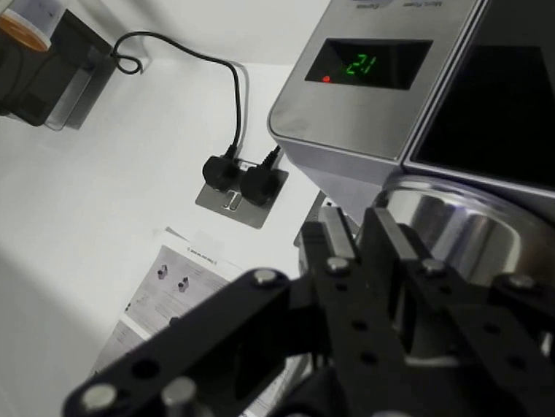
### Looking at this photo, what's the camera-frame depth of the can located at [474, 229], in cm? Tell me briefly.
16.7 centimetres from the camera.

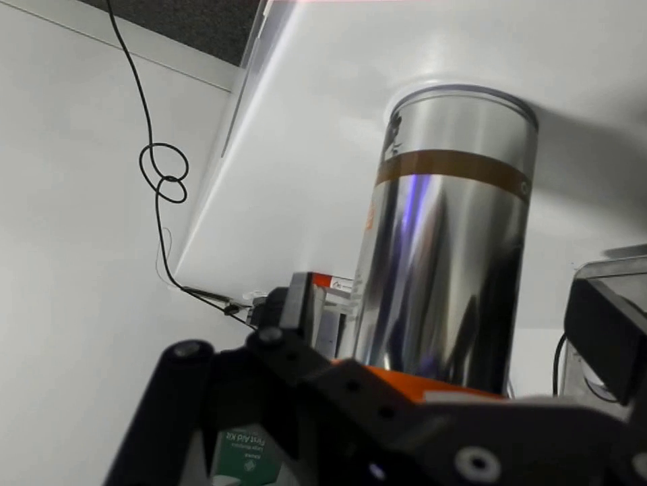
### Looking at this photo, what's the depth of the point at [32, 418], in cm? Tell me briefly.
147.4 centimetres from the camera.

